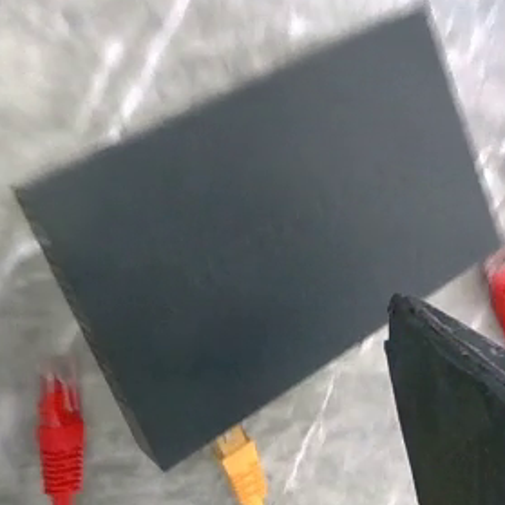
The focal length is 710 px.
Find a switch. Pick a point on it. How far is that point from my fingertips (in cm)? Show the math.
Where the fingertips would meet: at (182, 308), depth ≈ 14.9 cm
Switch: at (259, 256), depth ≈ 23.2 cm
Forward = object depth - fingertip depth = 23.2 - 14.9 = 8.3 cm
Right of the fingertips ≈ 2.2 cm
Down from the fingertips ≈ -0.7 cm
Distance = √(forward² + right² + down²) = √(8.3² + 2.2² + (-0.7)²) = 8.6 cm
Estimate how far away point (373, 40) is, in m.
0.25
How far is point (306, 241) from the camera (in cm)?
23.9
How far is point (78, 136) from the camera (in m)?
0.23
